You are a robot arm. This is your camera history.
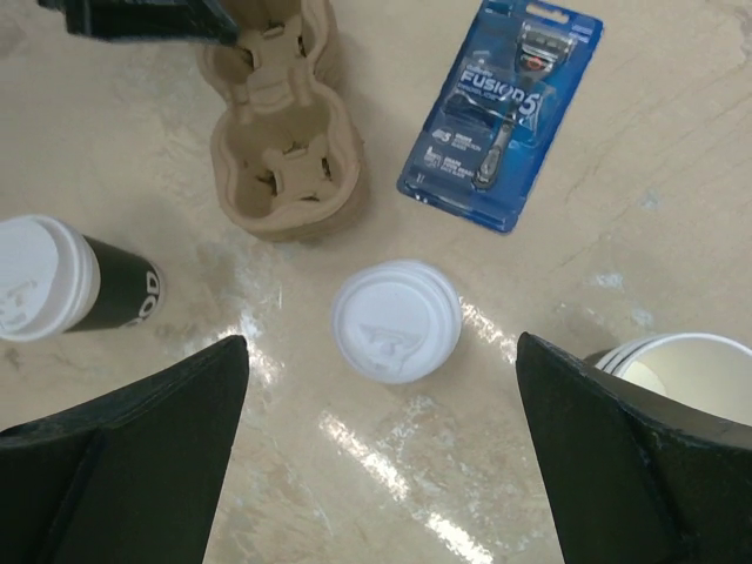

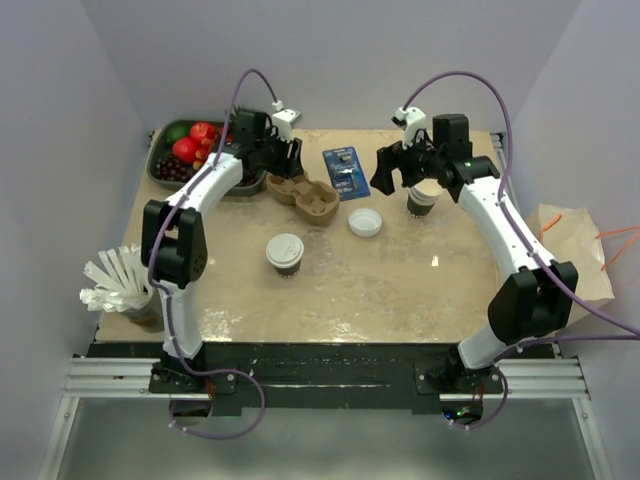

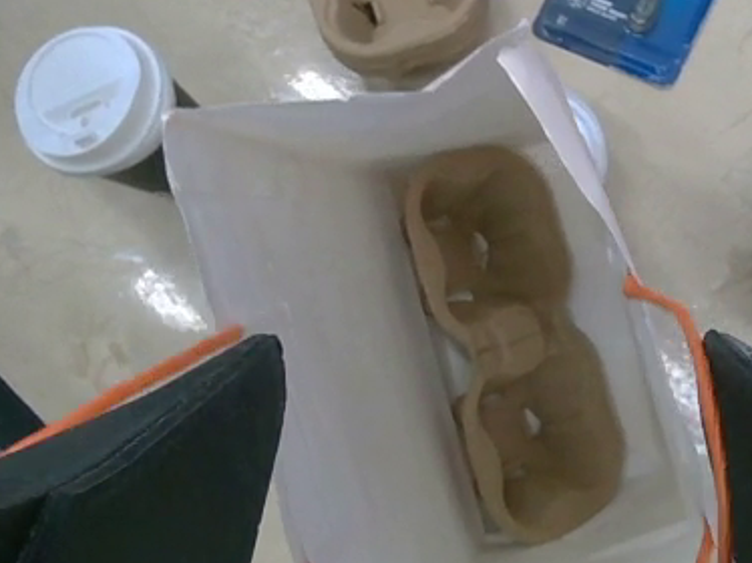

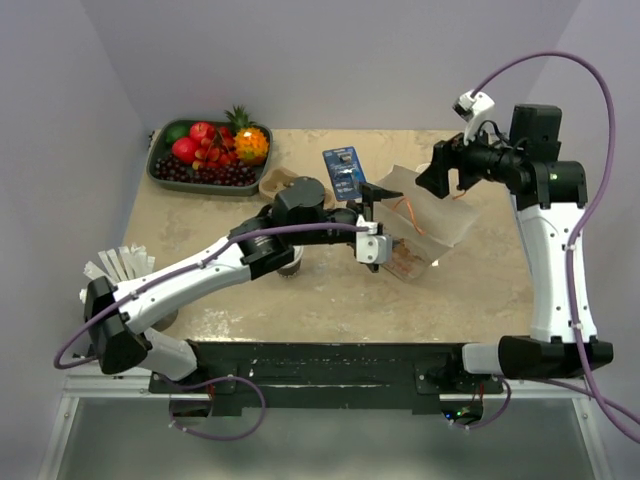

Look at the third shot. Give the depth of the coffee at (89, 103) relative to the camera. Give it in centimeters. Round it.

~43 cm

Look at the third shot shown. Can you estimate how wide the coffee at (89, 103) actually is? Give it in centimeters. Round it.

~9 cm

